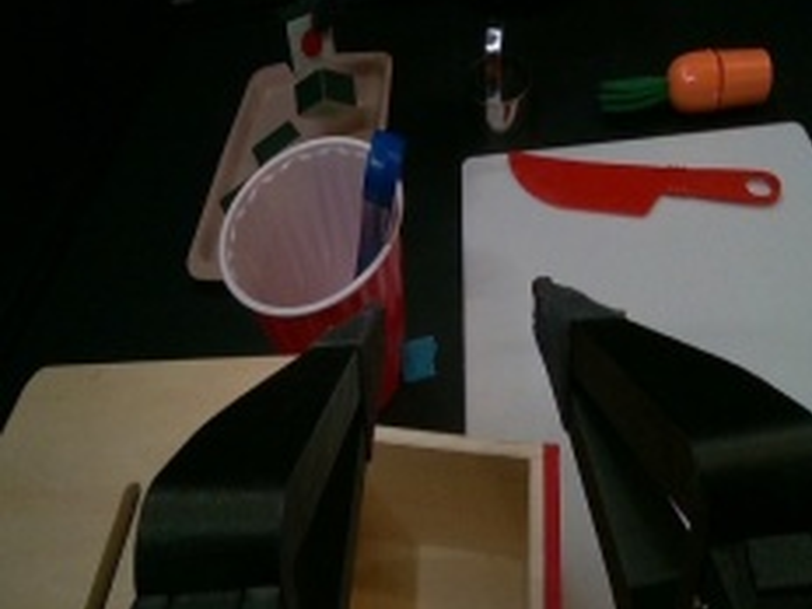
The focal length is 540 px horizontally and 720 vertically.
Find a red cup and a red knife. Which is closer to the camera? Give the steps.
Red cup: pixel (288, 246), depth ≈ 32.3 cm
Red knife: pixel (575, 183), depth ≈ 40.6 cm
Comparison: 32.3 < 40.6
Closer to the camera: red cup
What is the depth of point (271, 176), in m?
0.305
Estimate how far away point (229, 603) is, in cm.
6.9
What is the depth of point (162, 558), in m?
0.069
